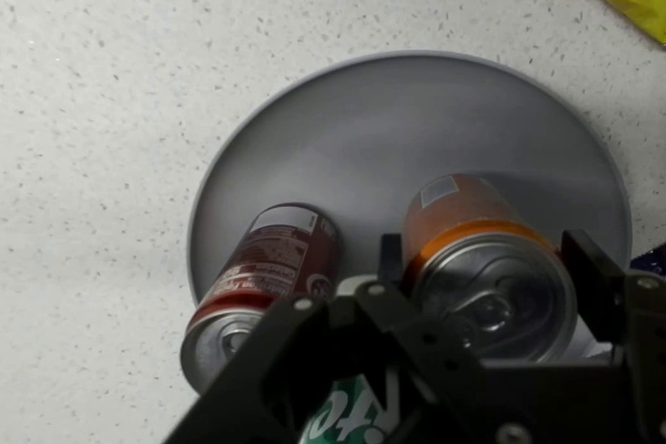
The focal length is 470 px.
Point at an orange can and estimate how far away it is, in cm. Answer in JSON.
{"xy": [488, 281], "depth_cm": 15.2}
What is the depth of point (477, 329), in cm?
15.6
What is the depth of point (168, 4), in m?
0.229
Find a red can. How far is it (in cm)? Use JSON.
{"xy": [283, 262], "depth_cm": 21.4}
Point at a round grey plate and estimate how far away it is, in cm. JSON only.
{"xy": [400, 118], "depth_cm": 25.3}
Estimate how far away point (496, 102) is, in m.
0.252
